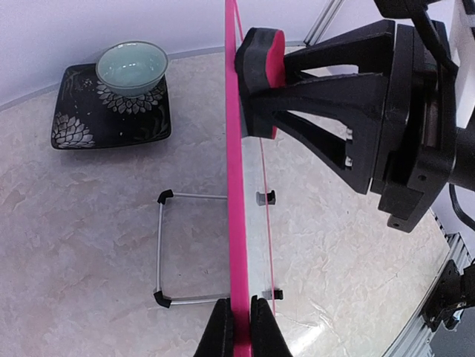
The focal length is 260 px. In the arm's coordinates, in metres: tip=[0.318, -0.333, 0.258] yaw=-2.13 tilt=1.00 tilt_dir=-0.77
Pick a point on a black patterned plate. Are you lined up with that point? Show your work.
Black patterned plate: at (94, 118)
Spot straight below the gripper: (241, 308)
Offset right in the image ≈ -0.170 m
Offset up in the image ≈ 0.273 m
Image right, in the arm's axes = (cos(yaw), sin(yaw)) = (cos(-2.13), sin(-2.13)) = (-0.531, -0.848)
Image up, in the arm's axes = (-sin(yaw), cos(yaw)) = (0.848, -0.531)
Move = offset right × image right + offset up × image up = -0.170 × (-0.531, -0.848) + 0.273 × (0.848, -0.531) = (0.322, -0.001) m
New position = tip + move = (0.318, -0.333) + (0.322, -0.001) = (0.640, -0.334) m
Length of the move = √(0.322² + (-0.001)²) = 0.322 m
Lined up (within 0.02 m)? 0.322 ≥ 0.02, so no
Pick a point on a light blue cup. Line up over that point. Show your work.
Light blue cup: at (130, 67)
Spot straight below the gripper: (241, 308)
Offset right in the image ≈ -0.131 m
Offset up in the image ≈ 0.371 m
Image right, in the arm's axes = (cos(yaw), sin(yaw)) = (cos(-2.13), sin(-2.13)) = (-0.531, -0.848)
Image up, in the arm's axes = (-sin(yaw), cos(yaw)) = (0.848, -0.531)
Move = offset right × image right + offset up × image up = -0.131 × (-0.531, -0.848) + 0.371 × (0.848, -0.531) = (0.384, -0.086) m
New position = tip + move = (0.318, -0.333) + (0.384, -0.086) = (0.702, -0.419) m
Length of the move = √(0.384² + (-0.086)²) = 0.394 m
Lined up already (within 0.02 m)? 0.394 ≥ 0.02, so no
